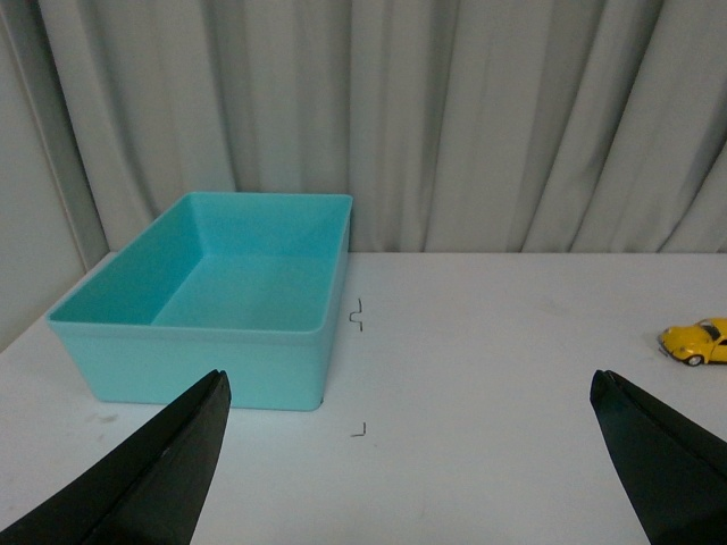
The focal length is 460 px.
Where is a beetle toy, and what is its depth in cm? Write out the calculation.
Location: (698, 341)
Opposite edges: (692, 325), (694, 364)
Size in pixels = √((694 - 692)² + (364 - 325)²) = 39 px
Actual size ≈ 4.2 cm
Distance = focal length · actual size / size in pixels = 460 · 4.2 / 39 = 49.5 cm
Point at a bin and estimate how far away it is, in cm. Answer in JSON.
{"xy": [215, 298], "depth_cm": 57.6}
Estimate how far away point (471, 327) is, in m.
0.551
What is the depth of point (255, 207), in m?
0.615
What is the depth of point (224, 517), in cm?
33.9
